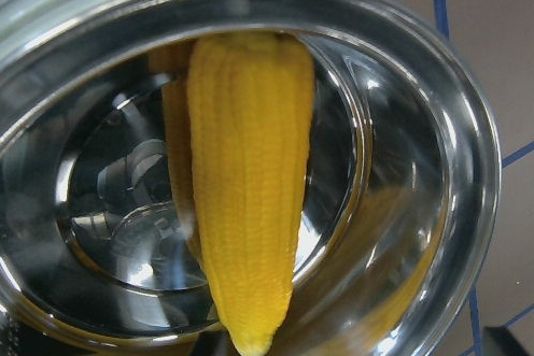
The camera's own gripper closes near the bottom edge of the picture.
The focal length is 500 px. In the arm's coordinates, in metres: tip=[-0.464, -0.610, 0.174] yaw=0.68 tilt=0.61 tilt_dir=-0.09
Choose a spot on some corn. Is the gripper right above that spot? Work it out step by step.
Corn: at (250, 80)
Going straight down, the gripper lands at: (258, 219)
Error right in the picture ≈ 0.003 m
Error up in the picture ≈ 0.064 m
Picture right, in the arm's axes = (cos(yaw), sin(yaw)) = (cos(0.68), sin(0.68)) = (0.778, 0.629)
Picture up, in the arm's axes = (-sin(yaw), cos(yaw)) = (-0.629, 0.778)
Move = error right × picture right + error up × picture up = 0.003 × (0.778, 0.629) + 0.064 × (-0.629, 0.778) = (-0.038, 0.052) m
Target = tip + move = (-0.464, -0.610) + (-0.038, 0.052) = (-0.502, -0.558) m
Distance to move = √((-0.038)² + 0.052²) = 0.064 m
Lined up (within 0.02 m)? 0.064 ≥ 0.02, so no
